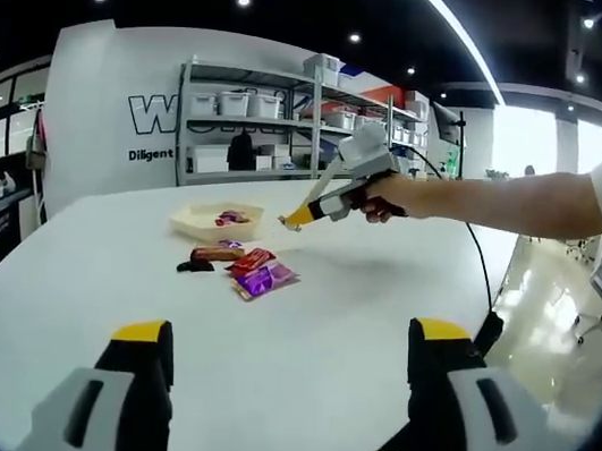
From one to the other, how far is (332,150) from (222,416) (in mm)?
3448

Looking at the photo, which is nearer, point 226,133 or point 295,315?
point 295,315

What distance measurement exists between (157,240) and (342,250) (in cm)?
35.7

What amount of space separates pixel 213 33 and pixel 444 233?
10.512ft

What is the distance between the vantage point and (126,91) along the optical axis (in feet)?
5.745

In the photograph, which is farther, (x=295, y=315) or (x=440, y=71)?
(x=440, y=71)

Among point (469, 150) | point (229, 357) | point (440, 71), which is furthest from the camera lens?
point (469, 150)

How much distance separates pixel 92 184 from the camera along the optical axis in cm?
179.0

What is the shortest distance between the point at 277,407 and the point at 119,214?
67.7 centimetres

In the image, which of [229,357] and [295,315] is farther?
[295,315]

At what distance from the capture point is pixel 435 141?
4532 mm

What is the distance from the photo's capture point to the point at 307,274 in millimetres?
341

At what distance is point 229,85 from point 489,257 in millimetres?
2956

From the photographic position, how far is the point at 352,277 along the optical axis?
33.9 centimetres

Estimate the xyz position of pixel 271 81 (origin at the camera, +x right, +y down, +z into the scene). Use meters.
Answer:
(-0.340, -1.755, 2.522)

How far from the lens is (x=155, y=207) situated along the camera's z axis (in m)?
0.642

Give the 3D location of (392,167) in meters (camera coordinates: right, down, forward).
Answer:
(0.130, -0.081, 0.313)

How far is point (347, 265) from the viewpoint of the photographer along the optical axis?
0.374m

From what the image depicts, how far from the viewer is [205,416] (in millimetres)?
118

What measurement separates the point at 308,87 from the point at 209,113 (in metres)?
1.476

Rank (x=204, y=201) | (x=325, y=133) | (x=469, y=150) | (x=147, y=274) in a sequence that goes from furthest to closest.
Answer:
(x=469, y=150) → (x=325, y=133) → (x=204, y=201) → (x=147, y=274)

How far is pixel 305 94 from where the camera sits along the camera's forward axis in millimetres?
3047

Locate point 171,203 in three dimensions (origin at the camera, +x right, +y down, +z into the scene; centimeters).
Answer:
(-42.9, -7.2, 71.4)
